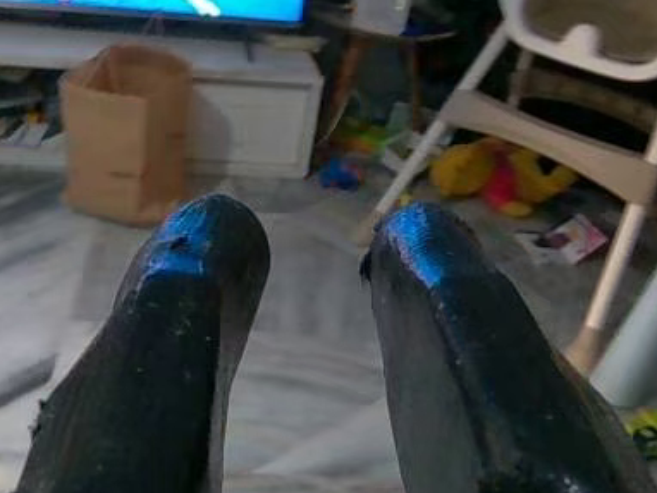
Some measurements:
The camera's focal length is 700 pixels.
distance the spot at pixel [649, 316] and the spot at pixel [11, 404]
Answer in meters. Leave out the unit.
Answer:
1.041
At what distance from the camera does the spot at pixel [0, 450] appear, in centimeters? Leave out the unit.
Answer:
99.4
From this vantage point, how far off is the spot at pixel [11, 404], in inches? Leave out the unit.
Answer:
41.7
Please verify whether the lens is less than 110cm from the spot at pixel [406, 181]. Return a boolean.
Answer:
False
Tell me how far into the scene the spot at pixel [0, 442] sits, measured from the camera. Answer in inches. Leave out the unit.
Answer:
39.5
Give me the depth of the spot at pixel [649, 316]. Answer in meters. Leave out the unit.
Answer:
1.221
